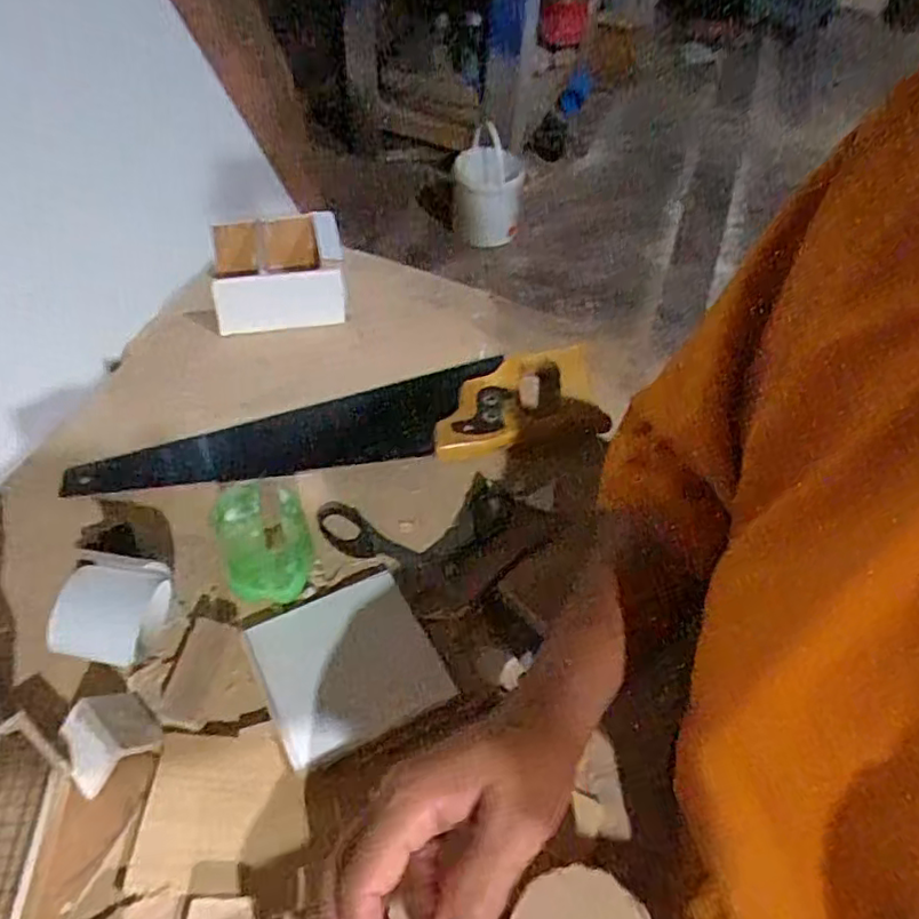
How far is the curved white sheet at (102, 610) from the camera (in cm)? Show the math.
Endpoints: (51, 609), (173, 609)
Real span ~ 7.6 cm
Span in pixels = 173 - 51 = 122 px
Focal length ~ 710 px
Depth = focal length * real span / span in pixels = 710 * 7.6 / 122 = 44.2 cm
